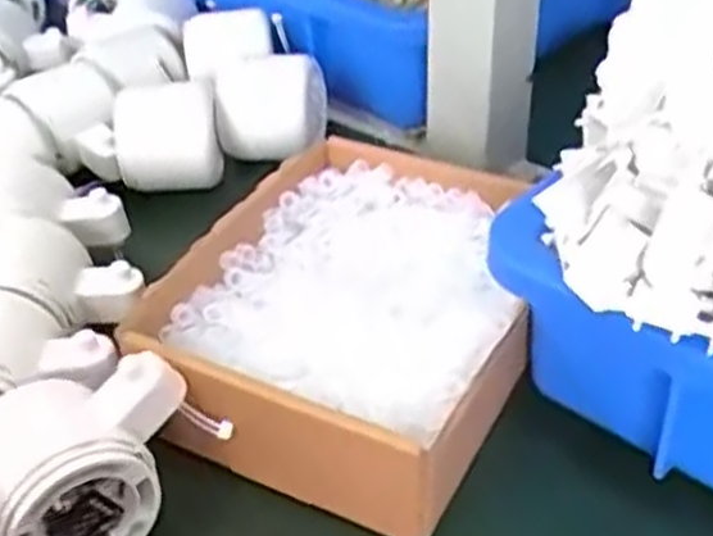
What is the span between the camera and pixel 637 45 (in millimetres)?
357

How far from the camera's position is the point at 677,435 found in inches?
12.84

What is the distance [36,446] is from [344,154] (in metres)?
0.21

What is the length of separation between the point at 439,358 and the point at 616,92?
0.12 metres

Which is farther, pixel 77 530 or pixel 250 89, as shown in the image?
pixel 250 89

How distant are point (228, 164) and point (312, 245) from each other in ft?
0.44

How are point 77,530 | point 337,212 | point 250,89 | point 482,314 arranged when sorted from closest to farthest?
point 77,530, point 482,314, point 337,212, point 250,89

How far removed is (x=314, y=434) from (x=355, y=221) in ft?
0.47

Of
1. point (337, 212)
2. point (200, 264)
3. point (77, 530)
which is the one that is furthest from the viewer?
point (337, 212)

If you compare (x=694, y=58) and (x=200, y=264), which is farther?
(x=200, y=264)

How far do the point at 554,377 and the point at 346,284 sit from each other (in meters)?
0.10

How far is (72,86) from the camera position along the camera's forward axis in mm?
552

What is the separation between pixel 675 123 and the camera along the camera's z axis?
336 millimetres

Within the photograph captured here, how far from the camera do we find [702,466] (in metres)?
0.33

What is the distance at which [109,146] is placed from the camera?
0.51 meters

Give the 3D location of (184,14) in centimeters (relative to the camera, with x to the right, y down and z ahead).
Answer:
(-11.1, -16.3, 60.8)

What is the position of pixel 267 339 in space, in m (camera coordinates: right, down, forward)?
(-0.036, 0.029, 0.380)

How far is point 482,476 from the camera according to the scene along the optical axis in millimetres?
368

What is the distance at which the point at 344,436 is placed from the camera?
0.32 metres

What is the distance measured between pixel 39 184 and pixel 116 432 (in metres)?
0.19

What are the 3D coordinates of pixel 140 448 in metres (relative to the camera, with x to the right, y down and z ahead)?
(-0.075, 0.063, 0.329)

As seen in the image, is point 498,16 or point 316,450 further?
point 498,16

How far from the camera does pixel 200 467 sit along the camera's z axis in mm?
374
